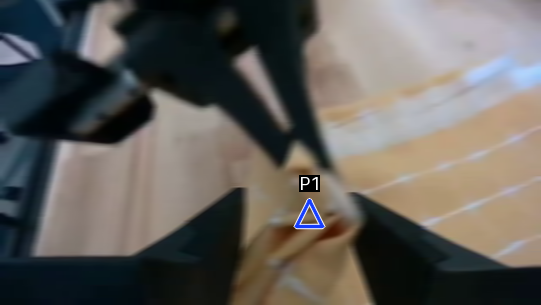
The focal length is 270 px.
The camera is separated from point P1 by 9.1 cm.
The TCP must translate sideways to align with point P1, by 0.3 cm to the right.
